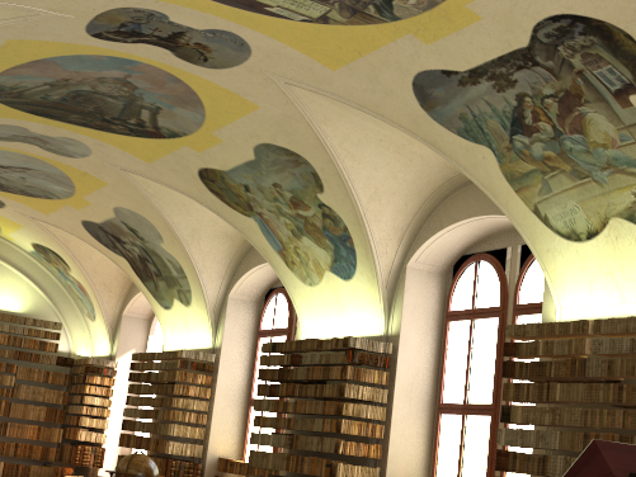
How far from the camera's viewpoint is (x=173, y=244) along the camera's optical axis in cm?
2661

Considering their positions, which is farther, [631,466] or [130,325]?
[130,325]

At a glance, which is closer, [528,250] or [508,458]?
[508,458]

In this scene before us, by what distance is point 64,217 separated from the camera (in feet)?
97.1

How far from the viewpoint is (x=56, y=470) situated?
33.0 m

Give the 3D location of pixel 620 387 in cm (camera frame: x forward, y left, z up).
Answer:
(1369, -363, -179)

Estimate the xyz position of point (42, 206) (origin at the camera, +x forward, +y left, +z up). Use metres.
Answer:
(29.36, 7.23, 0.85)

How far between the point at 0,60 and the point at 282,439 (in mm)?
8584

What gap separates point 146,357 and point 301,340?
332 inches

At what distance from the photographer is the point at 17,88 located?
19580mm

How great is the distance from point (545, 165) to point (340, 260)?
645cm

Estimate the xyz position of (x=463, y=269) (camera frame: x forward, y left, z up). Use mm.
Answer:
(20154, -2597, -550)

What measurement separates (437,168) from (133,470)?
8704mm

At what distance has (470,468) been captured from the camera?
19.0 metres

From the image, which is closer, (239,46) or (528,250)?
(239,46)

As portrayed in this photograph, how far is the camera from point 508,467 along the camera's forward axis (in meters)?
15.2

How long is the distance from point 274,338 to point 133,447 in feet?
15.8

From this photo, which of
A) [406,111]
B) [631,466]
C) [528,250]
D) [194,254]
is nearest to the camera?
[631,466]

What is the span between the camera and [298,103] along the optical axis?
17760 mm

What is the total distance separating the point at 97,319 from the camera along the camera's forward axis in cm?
3450

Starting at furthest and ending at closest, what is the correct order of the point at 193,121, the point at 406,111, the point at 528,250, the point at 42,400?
1. the point at 42,400
2. the point at 193,121
3. the point at 528,250
4. the point at 406,111

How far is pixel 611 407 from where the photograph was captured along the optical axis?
1495 cm

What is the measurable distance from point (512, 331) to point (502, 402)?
10.7 ft
